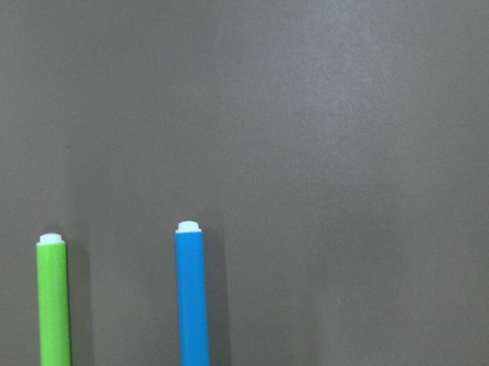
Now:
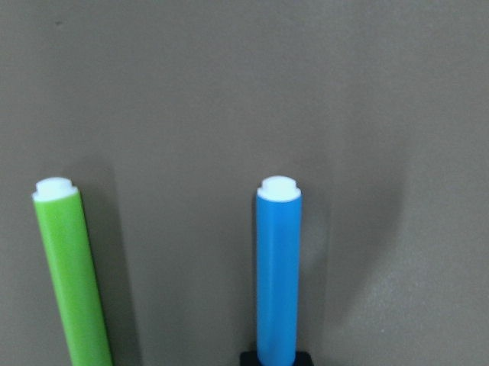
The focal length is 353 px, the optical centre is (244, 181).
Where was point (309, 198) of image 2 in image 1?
[210, 237]
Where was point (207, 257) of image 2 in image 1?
[146, 284]
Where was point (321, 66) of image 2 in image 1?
[210, 159]
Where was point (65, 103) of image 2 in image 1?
[64, 189]
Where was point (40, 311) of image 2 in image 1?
[23, 340]
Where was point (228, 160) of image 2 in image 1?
[159, 216]
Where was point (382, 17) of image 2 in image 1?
[239, 133]
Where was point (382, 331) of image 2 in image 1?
[271, 334]
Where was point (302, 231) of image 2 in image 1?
[208, 260]
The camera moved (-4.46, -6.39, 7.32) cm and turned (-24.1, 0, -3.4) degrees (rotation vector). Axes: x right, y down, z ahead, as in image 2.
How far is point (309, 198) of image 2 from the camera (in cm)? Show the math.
Same point in image 1: (210, 237)
Lens distortion: small
Corrected for the turn = (210, 237) rotated by (24.1, 0, 3.4) degrees = (210, 84)
Shift in y = 84 - 198 = -114 px
Pixels from centre = 84 - 181 = -97 px
Depth = (focal length * move down - pixels from centre * move ahead) / shift = (353 * (-6.39) - (-97) * 7.32) / (-114) = (-2255.67 - (-710.04)) / (-114) = -1545.63 / (-114) = 13.6 cm
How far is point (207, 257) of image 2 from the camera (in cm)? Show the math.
Same point in image 1: (146, 284)
Lens distortion: small
Corrected for the turn = (146, 284) rotated by (24.1, 0, 3.4) degrees = (147, 127)
Shift in y = 127 - 257 = -130 px
Pixels from centre = 127 - 181 = -54 px
Depth = (focal length * move down - pixels from centre * move ahead) / shift = (353 * (-6.39) - (-54) * 7.32) / (-130) = (-2255.67 - (-395.28)) / (-130) = -1860.39 / (-130) = 14.3 cm
